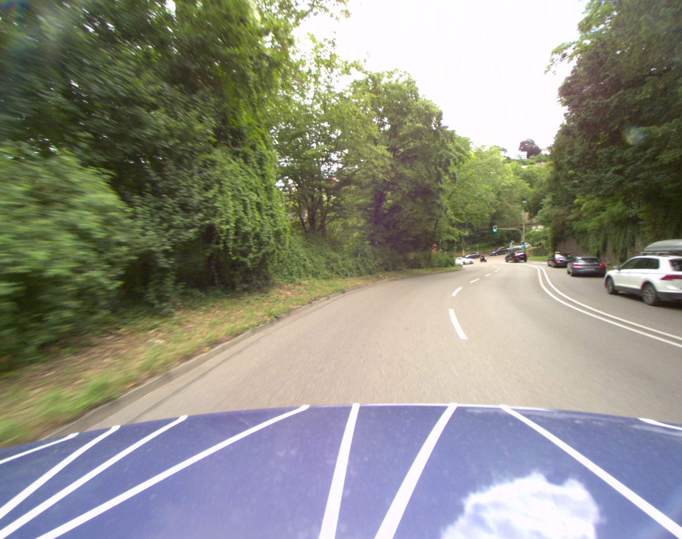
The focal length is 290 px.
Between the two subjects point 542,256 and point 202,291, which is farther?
point 542,256

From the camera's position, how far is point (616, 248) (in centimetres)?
2264

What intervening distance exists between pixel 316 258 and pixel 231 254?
24.1 ft

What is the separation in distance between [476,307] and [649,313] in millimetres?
4737

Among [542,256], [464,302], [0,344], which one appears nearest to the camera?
[0,344]

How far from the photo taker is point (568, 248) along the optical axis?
3718 cm

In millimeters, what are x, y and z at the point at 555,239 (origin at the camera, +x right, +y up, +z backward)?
(31565, 4470, -40435)

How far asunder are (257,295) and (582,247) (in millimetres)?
40225

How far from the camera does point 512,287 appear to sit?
13970 millimetres

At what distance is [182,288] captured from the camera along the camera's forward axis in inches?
300

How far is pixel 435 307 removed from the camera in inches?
352

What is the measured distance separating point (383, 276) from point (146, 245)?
14.8 metres

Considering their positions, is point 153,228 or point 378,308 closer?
point 153,228

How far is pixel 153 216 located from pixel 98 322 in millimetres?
2258

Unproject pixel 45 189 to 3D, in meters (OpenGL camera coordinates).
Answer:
(-3.93, 1.08, -4.03)

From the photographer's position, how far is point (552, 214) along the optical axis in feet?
119

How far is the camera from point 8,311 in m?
2.89

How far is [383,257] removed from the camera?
20969 millimetres

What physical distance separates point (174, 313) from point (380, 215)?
60.6 ft

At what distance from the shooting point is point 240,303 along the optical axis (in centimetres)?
786

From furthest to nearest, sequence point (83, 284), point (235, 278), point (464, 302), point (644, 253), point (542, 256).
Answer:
point (542, 256)
point (644, 253)
point (464, 302)
point (235, 278)
point (83, 284)

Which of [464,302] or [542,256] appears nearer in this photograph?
[464,302]

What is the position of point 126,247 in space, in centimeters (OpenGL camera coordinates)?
(-340, 36, -477)
